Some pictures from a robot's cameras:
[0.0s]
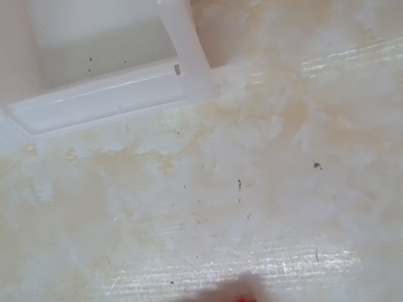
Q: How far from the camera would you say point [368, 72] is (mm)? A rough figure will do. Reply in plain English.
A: Estimated at 203 millimeters.
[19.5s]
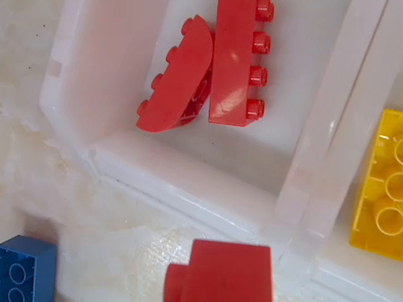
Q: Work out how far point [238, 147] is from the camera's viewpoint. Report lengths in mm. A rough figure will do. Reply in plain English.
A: Maybe 225 millimeters.
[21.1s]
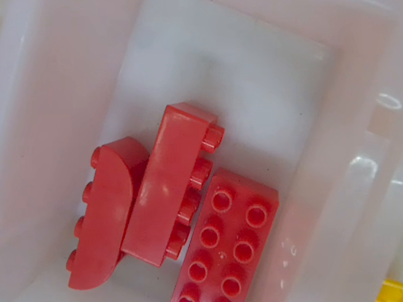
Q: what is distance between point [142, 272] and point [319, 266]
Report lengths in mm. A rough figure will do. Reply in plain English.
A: Roughly 118 millimeters in a straight line.
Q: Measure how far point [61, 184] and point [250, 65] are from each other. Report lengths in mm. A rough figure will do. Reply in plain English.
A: Around 102 millimeters, point to point.
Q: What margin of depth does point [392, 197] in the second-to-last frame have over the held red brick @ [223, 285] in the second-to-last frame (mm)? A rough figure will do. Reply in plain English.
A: Around 98 millimeters deeper.
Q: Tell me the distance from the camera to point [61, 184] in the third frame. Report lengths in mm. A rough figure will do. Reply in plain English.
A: About 177 millimeters from the camera.
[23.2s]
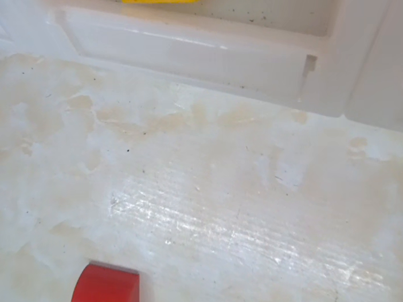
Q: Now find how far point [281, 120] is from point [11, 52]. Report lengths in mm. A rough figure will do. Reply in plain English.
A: I get 147 millimeters.
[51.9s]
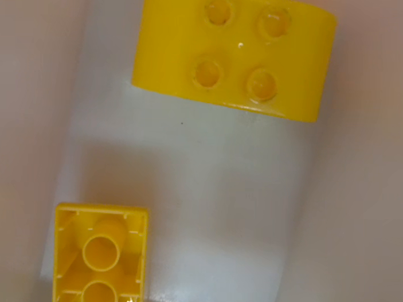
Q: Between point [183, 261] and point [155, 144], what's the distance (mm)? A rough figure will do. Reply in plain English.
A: Looks like 47 millimeters.
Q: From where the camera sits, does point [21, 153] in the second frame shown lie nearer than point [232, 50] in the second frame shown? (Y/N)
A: N
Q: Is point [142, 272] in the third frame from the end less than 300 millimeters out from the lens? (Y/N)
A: Y
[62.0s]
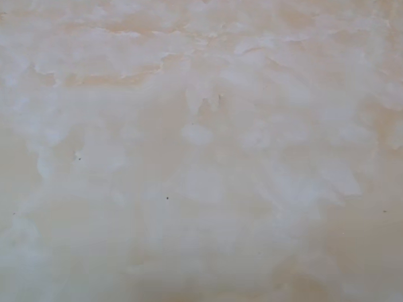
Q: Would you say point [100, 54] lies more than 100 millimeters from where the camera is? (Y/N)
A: Y
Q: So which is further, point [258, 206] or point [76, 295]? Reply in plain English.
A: My answer is point [258, 206].
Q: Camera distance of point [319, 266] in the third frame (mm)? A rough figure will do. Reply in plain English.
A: It's about 112 millimeters away.
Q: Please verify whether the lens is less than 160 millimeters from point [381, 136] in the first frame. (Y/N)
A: N
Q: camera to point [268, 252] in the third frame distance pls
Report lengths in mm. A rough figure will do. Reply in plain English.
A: Estimated at 178 millimeters.
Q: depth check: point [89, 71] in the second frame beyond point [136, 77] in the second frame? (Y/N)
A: N
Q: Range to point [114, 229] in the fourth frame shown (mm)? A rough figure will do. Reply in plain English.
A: Maybe 213 millimeters.
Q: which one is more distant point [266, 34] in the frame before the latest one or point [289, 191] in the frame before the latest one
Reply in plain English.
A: Point [289, 191] in the frame before the latest one, I'd say.
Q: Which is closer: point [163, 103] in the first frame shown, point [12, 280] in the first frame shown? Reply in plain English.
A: Point [163, 103] in the first frame shown is closer.
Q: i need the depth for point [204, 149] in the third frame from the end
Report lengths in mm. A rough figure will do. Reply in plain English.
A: Point [204, 149] in the third frame from the end sits about 188 millimeters away.
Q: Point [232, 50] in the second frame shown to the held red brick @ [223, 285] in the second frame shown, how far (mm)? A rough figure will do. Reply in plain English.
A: It comes to 125 millimeters.
